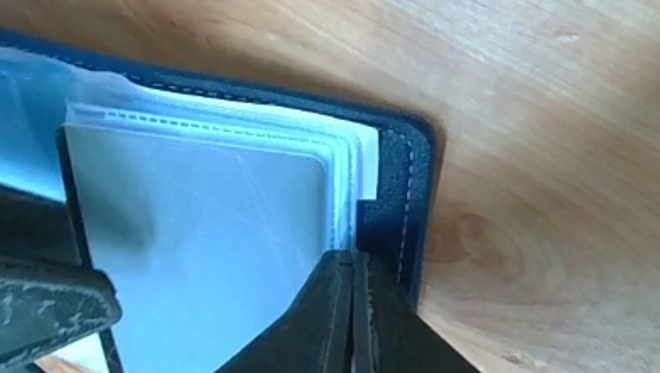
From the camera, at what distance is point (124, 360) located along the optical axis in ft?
0.584

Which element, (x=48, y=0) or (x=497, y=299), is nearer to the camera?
(x=497, y=299)

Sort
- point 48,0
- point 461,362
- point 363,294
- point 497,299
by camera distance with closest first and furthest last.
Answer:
point 461,362, point 363,294, point 497,299, point 48,0

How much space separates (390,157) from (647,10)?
51 mm

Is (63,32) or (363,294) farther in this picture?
(63,32)

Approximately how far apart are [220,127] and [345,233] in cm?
3.1

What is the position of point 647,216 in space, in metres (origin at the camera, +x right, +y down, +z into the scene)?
(0.051, 0.005, 0.115)

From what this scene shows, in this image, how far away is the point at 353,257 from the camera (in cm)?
13.8

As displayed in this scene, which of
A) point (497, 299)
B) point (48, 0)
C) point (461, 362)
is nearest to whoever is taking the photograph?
point (461, 362)

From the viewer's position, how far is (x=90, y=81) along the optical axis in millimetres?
149

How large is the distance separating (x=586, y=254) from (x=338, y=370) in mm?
58

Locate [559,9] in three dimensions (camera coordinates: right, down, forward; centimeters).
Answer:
(3.5, -2.7, 10.7)

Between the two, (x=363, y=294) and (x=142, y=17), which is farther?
(x=142, y=17)

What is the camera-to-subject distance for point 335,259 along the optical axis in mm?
137

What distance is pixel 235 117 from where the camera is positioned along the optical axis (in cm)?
13.8

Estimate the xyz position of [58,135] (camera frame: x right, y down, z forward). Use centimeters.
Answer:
(-5.4, -1.0, 14.6)

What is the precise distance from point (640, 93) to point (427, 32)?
0.036 m

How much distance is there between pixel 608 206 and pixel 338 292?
0.047 metres

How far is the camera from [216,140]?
138mm

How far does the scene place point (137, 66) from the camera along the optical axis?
0.520 ft

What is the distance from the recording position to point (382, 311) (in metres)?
0.106

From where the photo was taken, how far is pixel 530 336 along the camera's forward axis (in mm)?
139

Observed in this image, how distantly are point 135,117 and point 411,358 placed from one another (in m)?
0.080
